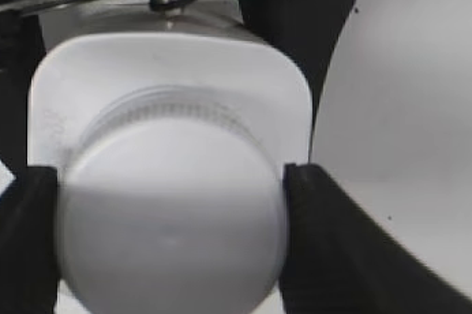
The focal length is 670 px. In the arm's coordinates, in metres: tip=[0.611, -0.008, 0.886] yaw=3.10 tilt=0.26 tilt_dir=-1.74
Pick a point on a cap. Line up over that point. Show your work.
Cap: pixel (168, 238)
Where the gripper would land: (172, 217)
Error right in the image ≈ -0.002 m
Error up in the image ≈ 0.003 m
Image right, in the arm's axes = (cos(yaw), sin(yaw)) = (cos(3.10), sin(3.10)) = (-0.999, 0.042)
Image up, in the arm's axes = (-sin(yaw), cos(yaw)) = (-0.042, -0.999)
Move = error right × image right + error up × image up = -0.002 × (-0.999, 0.042) + 0.003 × (-0.042, -0.999) = (0.002, -0.003) m
New position = tip + move = (0.611, -0.008) + (0.002, -0.003) = (0.613, -0.011) m
Distance to move = √(0.002² + (-0.003)²) = 0.004 m
Lined up before moving (within 0.02 m)? 0.004 < 0.02, so yes
